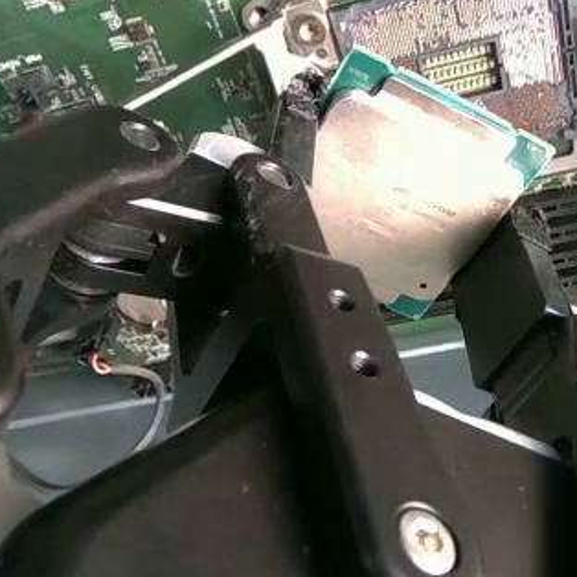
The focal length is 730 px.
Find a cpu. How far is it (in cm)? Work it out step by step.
Pixel: (419, 157)
Opposite edges: (318, 111), (483, 240)
Size in the image = sqrt((483 - 318)^2 + (240 - 111)^2) = 209 px
Physical size: about 4.3 cm
Distance from the camera = focal length * physical size / size in the image = 730 * 4.3 / 209 = 15.0 cm
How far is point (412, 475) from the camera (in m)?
0.070
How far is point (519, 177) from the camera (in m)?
0.144
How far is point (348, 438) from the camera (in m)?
0.071
